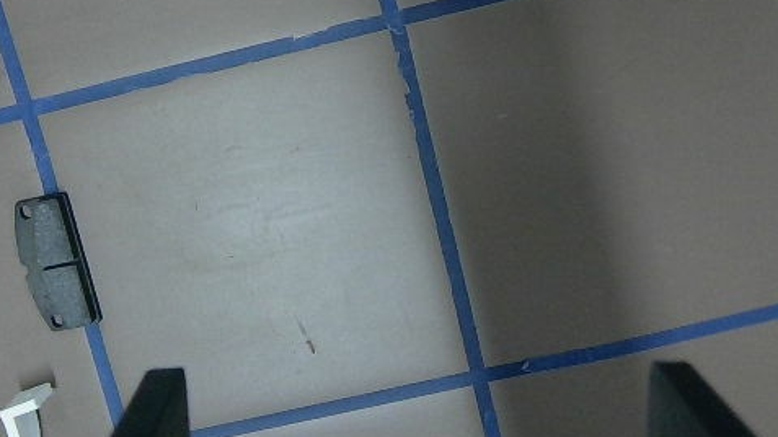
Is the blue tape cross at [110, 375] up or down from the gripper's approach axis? down
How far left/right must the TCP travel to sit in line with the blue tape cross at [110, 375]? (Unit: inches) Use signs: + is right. -7.0
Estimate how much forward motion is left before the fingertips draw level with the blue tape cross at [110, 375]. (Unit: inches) 12.8
